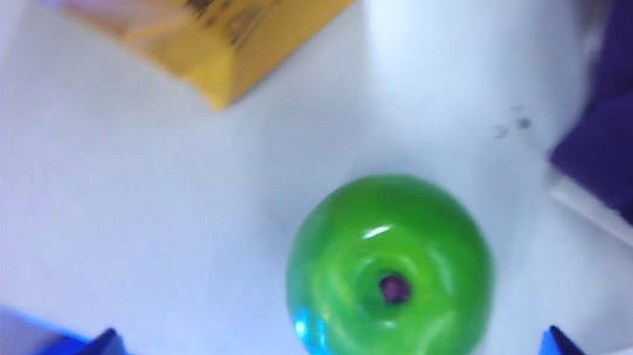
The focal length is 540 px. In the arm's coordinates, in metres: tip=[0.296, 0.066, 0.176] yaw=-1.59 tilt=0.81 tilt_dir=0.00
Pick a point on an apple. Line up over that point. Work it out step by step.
Apple: at (391, 285)
Going straight down, the gripper lands at: (365, 304)
Gap right in the image ≈ 0.009 m
Gap up in the image ≈ 0.006 m
Image right, in the arm's axes = (cos(yaw), sin(yaw)) = (cos(-1.59), sin(-1.59)) = (-0.019, -1.000)
Image up, in the arm's axes = (-sin(yaw), cos(yaw)) = (1.000, -0.019)
Move = gap right × image right + gap up × image up = 0.009 × (-0.019, -1.000) + 0.006 × (1.000, -0.019) = (0.006, -0.009) m
Target = tip + move = (0.296, 0.066) + (0.006, -0.009) = (0.302, 0.057) m
Length of the move = √(0.006² + (-0.009)²) = 0.011 m
Lined up to begin with (within 0.02 m)? 0.011 < 0.02, so yes
